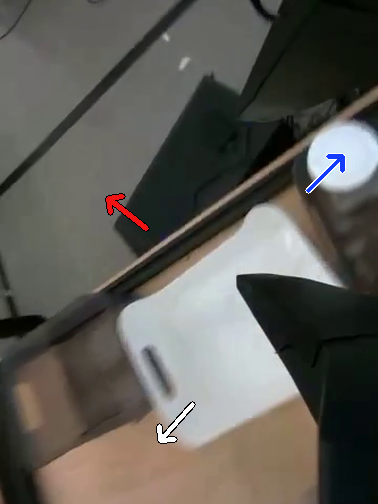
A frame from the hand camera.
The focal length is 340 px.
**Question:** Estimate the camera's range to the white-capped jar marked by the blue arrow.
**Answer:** Around 0.217 m

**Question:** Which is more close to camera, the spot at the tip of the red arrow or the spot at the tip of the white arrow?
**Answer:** The spot at the tip of the white arrow

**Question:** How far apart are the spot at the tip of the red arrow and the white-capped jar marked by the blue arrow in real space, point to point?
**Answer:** Around 1.460 m

